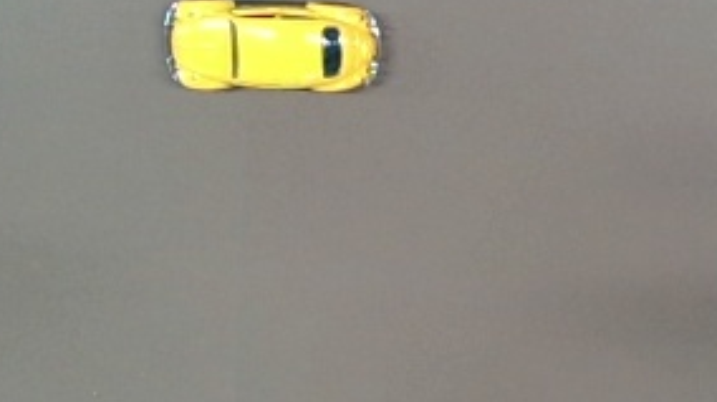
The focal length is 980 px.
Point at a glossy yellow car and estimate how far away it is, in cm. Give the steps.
Position in the image: (225, 44)
Edge pixels: (167, 43), (379, 47)
Apparent size = √((379 - 167)² + (47 - 43)²) = 212 px
Physical size ≈ 10.9 cm
Distance from the camera = focal length × physical size / apparent size = 980 × 10.9 / 212 = 50.4 cm
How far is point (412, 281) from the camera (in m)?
0.563
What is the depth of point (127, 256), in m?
0.554
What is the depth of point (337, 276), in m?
0.561
